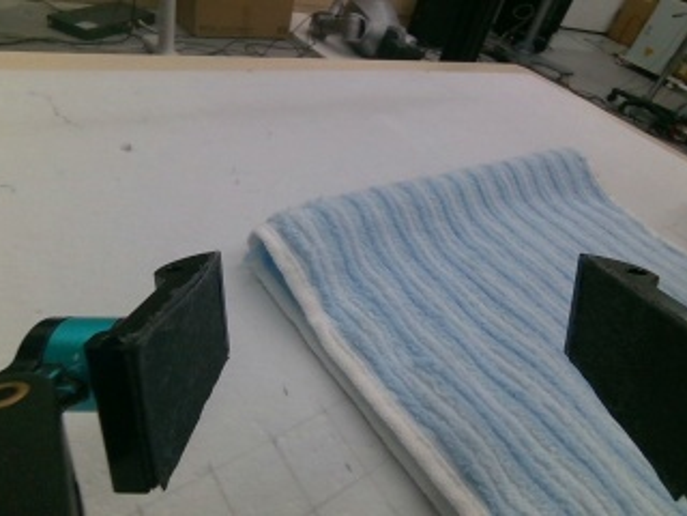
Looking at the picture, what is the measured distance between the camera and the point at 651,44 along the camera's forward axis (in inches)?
142.50

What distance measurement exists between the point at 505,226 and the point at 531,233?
0.018 meters

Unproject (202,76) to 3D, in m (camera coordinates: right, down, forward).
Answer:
(-0.099, -0.128, 0.329)

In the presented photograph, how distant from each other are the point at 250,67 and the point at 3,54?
0.515 feet

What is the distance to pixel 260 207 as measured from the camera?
23.2cm

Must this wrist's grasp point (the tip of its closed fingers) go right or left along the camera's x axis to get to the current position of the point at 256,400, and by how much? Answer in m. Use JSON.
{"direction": "left", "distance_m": 0.040}

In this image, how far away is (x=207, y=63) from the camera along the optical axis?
34.8 cm

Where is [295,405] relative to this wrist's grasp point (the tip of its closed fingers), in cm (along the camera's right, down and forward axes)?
(-2.8, 4.1, 4.1)

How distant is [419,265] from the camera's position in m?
0.227

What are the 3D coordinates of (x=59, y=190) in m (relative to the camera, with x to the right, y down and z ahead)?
(-0.123, -0.029, 0.203)

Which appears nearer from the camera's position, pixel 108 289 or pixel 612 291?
pixel 612 291

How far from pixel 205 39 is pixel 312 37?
1.911 feet

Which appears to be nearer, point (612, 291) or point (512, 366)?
point (612, 291)

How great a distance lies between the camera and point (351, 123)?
0.333 meters

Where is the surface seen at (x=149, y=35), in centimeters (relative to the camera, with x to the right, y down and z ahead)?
(-79.3, -90.8, 190.9)

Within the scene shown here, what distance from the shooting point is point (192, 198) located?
0.729ft

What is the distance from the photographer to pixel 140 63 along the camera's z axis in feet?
1.052

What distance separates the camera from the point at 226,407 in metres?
0.148

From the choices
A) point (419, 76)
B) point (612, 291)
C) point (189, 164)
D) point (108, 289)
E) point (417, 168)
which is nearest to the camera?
point (612, 291)

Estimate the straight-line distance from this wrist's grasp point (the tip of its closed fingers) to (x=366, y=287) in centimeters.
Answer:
9.2

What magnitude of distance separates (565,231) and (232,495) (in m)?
0.247

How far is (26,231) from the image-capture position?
0.181 meters

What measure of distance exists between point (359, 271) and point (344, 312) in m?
0.026

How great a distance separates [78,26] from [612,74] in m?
3.604

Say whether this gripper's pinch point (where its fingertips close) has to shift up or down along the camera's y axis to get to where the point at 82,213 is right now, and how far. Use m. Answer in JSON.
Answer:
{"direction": "up", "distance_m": 0.026}

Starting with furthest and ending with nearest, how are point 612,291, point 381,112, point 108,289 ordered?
point 381,112 → point 108,289 → point 612,291

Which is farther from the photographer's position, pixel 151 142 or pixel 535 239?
pixel 535 239
